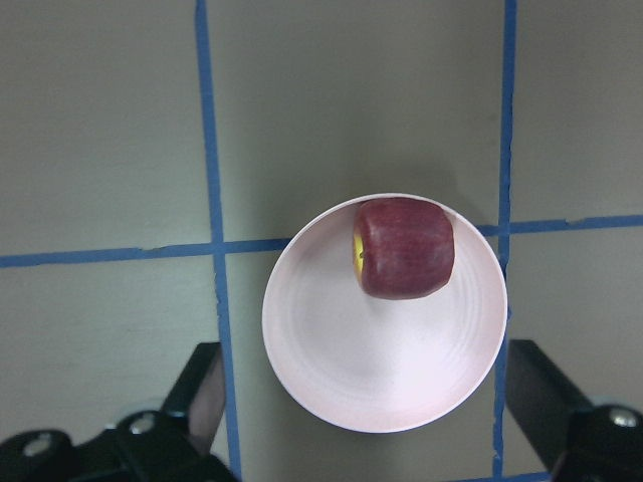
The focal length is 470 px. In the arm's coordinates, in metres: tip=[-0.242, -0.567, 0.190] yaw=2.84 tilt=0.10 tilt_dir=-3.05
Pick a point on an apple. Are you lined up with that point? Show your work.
Apple: pixel (403, 235)
Spot straight below the gripper: (324, 241)
Offset right in the picture ≈ 0.050 m
Offset up in the picture ≈ 0.014 m
Picture right, in the arm's axes = (cos(yaw), sin(yaw)) = (cos(2.84), sin(2.84)) = (-0.955, 0.297)
Picture up, in the arm's axes = (-sin(yaw), cos(yaw)) = (-0.297, -0.955)
Move = offset right · picture right + offset up · picture up = 0.050 · (-0.955, 0.297) + 0.014 · (-0.297, -0.955) = (-0.052, 0.001) m
Goal = tip + move = (-0.242, -0.567) + (-0.052, 0.001) = (-0.294, -0.566) m
Distance to move = √((-0.052)² + 0.001²) = 0.052 m
Lined up (within 0.02 m)? 0.052 ≥ 0.02, so no
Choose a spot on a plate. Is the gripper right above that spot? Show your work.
Plate: pixel (376, 366)
Spot straight below the gripper: (324, 241)
Offset right in the picture ≈ 0.044 m
Offset up in the picture ≈ -0.113 m
Picture right, in the arm's axes = (cos(yaw), sin(yaw)) = (cos(2.84), sin(2.84)) = (-0.955, 0.297)
Picture up, in the arm's axes = (-sin(yaw), cos(yaw)) = (-0.297, -0.955)
Move = offset right · picture right + offset up · picture up = 0.044 · (-0.955, 0.297) + (-0.113) · (-0.297, -0.955) = (-0.008, 0.121) m
Goal = tip + move = (-0.242, -0.567) + (-0.008, 0.121) = (-0.250, -0.446) m
Distance to move = √((-0.008)² + 0.121²) = 0.121 m
Lined up (within 0.02 m)? 0.121 ≥ 0.02, so no
